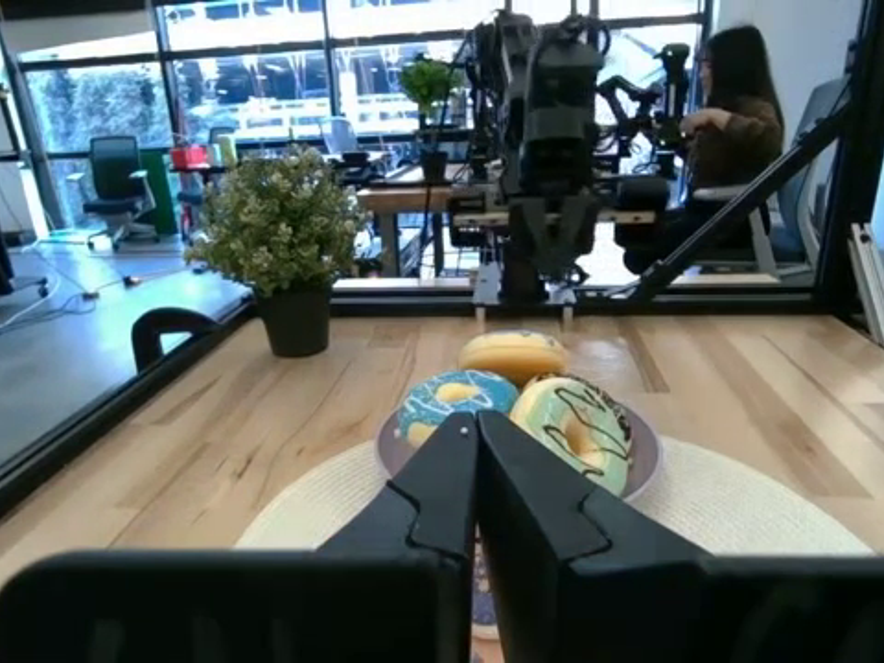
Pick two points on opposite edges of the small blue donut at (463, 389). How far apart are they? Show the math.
Real size ≈ 7.9 cm
Edge pixels: (401, 420), (508, 381)
Apparent size = sqrt((508 - 401)^2 + (420 - 381)^2) = 114 px
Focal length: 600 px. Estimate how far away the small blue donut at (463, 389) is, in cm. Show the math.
Distance from the camera = focal length * real size / apparent size = 600 * 7.9 / 114 = 41.6 cm
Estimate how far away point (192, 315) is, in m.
0.69
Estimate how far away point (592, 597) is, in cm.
5.2
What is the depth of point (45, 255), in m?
4.46
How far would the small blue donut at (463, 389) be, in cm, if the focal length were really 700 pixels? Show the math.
Distance from the camera = focal length * real size / apparent size = 700 * 7.9 / 114 = 48.5 cm
